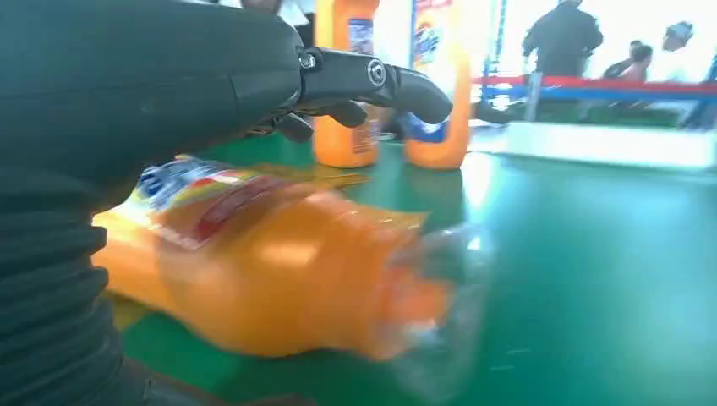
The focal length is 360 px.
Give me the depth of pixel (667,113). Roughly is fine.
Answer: approximately 1.67 metres
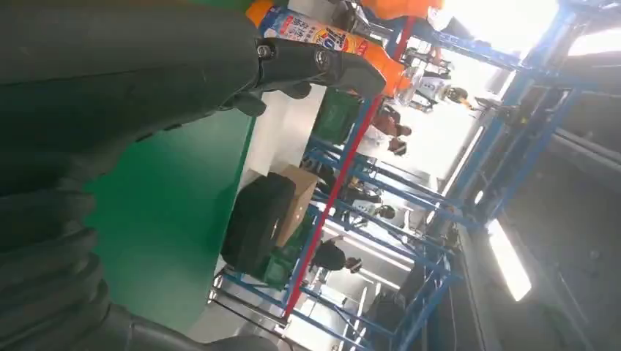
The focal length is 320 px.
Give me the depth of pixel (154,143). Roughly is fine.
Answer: approximately 0.40 metres
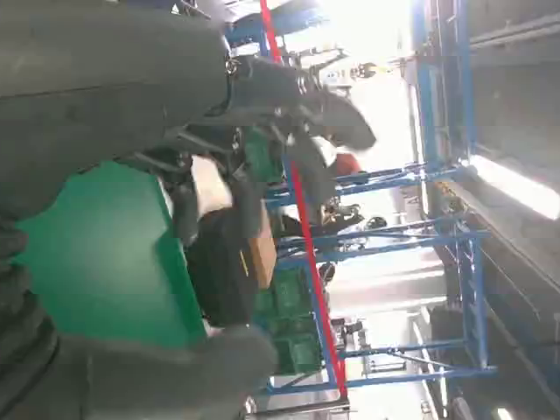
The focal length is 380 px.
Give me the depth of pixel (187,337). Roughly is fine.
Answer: approximately 0.77 metres
